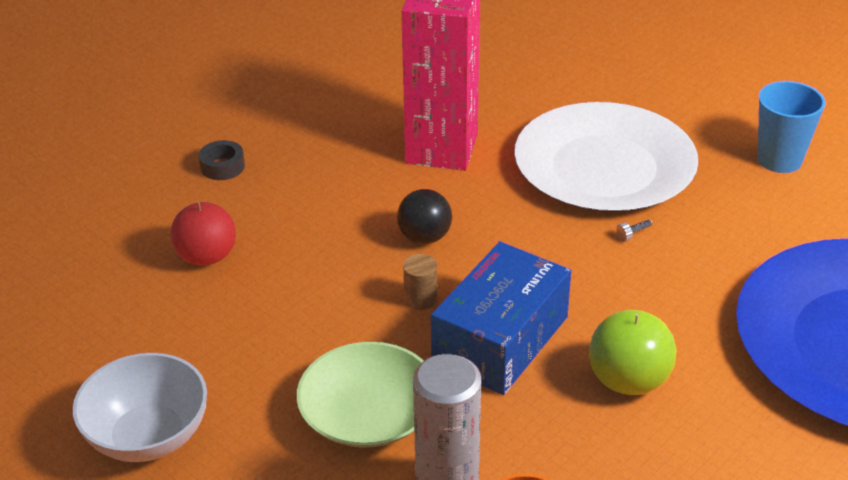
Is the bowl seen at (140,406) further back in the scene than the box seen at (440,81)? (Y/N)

N

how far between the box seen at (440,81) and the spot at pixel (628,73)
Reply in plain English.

The distance is about 0.32m.

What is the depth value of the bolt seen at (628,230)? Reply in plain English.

It's roughly 1.32m from the lens.

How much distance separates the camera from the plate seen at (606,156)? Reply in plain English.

Roughly 1.44m from the viewpoint.

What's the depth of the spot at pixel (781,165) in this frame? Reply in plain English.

That's 1.41m.

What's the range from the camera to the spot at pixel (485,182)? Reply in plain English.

Somewhere near 1.42m.

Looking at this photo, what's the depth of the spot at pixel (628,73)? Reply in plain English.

It's roughly 1.58m from the lens.

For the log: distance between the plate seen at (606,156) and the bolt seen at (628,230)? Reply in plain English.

The distance is about 0.14m.

